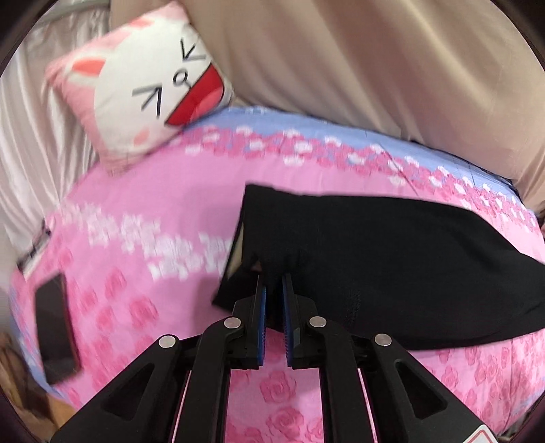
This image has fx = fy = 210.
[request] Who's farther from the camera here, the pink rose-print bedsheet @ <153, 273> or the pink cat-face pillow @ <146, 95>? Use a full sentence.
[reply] Of the pink rose-print bedsheet @ <153, 273> and the pink cat-face pillow @ <146, 95>, the one with the larger depth is the pink cat-face pillow.
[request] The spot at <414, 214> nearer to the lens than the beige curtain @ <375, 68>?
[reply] Yes
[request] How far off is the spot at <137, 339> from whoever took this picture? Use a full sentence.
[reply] The distance from the camera to the spot at <137, 339> is 16.0 cm.
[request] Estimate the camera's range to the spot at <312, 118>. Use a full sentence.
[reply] The spot at <312, 118> sits 48.8 cm from the camera.
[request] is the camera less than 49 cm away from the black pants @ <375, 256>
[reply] Yes
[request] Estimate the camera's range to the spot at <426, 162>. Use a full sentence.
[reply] Looking through the camera, the spot at <426, 162> is about 40.0 cm away.
